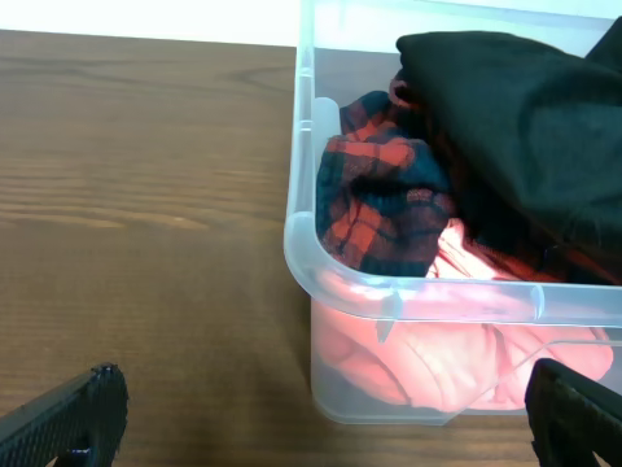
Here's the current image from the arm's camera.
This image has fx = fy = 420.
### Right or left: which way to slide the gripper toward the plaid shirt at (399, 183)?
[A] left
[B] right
B

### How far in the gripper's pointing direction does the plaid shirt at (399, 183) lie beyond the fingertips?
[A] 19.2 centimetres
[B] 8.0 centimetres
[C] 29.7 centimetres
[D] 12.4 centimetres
D

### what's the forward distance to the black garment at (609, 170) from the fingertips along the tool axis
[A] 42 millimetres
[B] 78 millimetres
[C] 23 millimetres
B

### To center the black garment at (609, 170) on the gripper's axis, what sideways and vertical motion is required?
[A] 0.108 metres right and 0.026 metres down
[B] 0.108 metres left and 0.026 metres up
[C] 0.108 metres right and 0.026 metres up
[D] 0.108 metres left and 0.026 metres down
C

